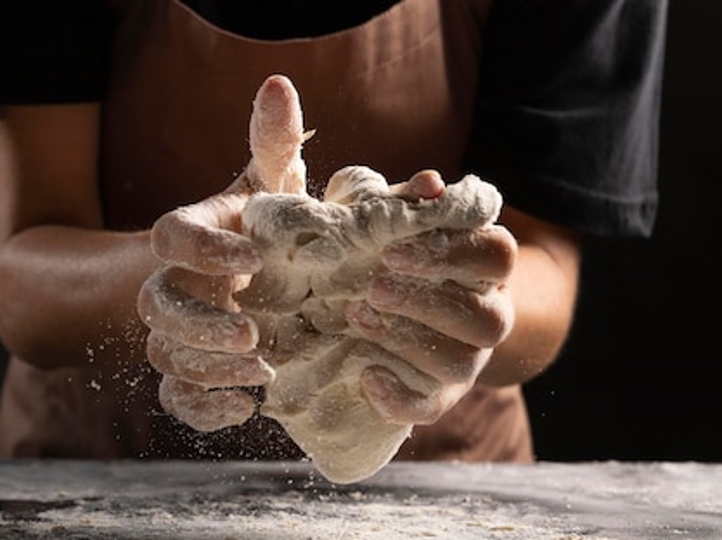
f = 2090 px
the dough located at [319, 302] span across: 96 mm.
depth of the dough located at [319, 302]: 960 mm.
